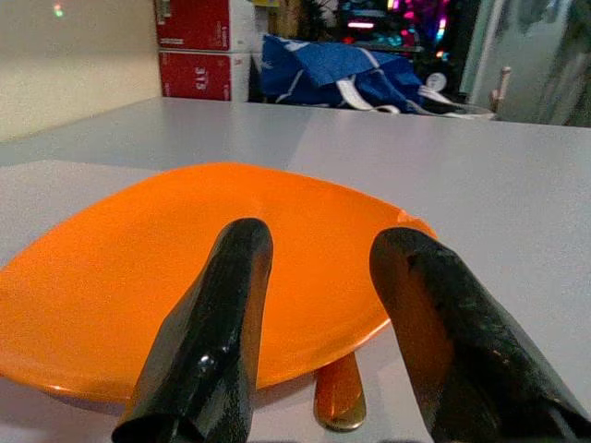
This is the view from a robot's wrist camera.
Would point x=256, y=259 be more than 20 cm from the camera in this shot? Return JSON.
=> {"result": false}
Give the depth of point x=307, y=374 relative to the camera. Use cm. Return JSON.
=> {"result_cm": 15.7}
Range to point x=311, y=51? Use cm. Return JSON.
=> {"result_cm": 83.4}
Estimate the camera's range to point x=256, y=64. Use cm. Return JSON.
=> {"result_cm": 90.4}
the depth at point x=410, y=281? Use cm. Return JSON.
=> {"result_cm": 7.9}
